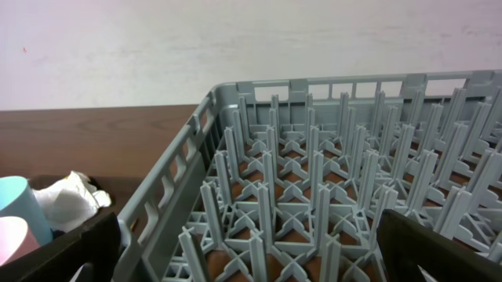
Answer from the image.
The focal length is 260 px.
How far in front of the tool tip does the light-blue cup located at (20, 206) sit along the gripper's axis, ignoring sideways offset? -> The light-blue cup located at (20, 206) is 0.131 m ahead.
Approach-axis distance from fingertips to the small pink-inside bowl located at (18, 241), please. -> Still 0.079 m.
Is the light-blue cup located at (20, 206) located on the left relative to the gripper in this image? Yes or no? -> yes
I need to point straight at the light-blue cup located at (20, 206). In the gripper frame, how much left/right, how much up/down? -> Aligning the claw with the light-blue cup located at (20, 206) in the gripper's frame takes 0.233 m left and 0.097 m down.
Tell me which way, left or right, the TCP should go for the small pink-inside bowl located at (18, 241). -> Should be left.
